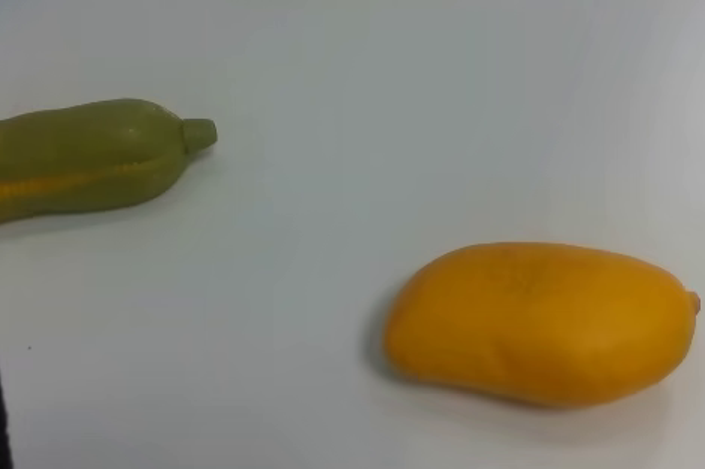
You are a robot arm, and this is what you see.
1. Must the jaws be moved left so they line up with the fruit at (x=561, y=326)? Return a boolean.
false
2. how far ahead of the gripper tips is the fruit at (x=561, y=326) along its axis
18.7 cm
